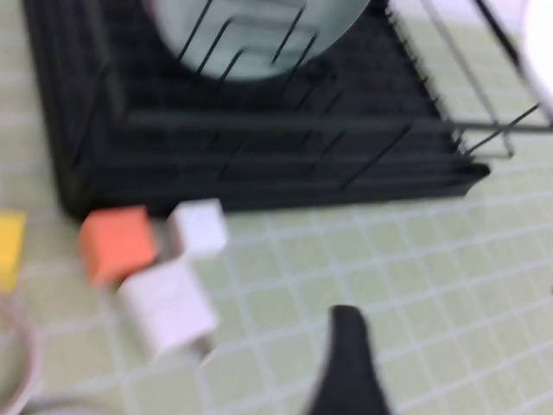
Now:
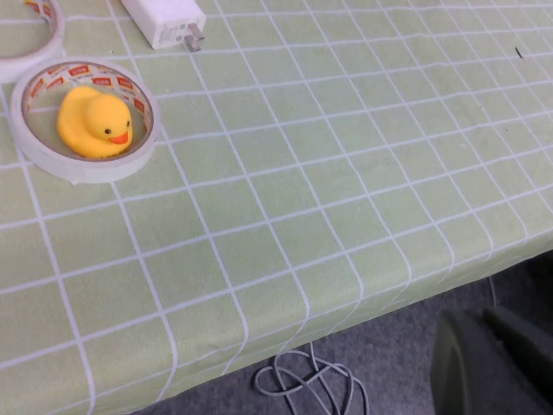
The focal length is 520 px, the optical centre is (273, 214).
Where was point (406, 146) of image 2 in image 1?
out of view
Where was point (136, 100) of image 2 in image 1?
out of view
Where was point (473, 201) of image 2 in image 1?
out of view
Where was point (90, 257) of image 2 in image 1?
out of view
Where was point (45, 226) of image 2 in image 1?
out of view
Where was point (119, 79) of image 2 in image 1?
out of view
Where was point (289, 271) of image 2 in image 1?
out of view
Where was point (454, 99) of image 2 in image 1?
[490, 378]
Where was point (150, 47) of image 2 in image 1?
[147, 358]
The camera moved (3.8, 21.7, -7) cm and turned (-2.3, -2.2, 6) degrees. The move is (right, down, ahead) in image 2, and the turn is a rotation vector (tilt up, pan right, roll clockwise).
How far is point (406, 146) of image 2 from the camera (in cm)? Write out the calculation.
Same point in image 1: out of view, so can't triangulate
Estimated depth ≈ 46.5 cm
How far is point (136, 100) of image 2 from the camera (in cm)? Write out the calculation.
Same point in image 1: out of view, so can't triangulate
Estimated depth ≈ 37.3 cm
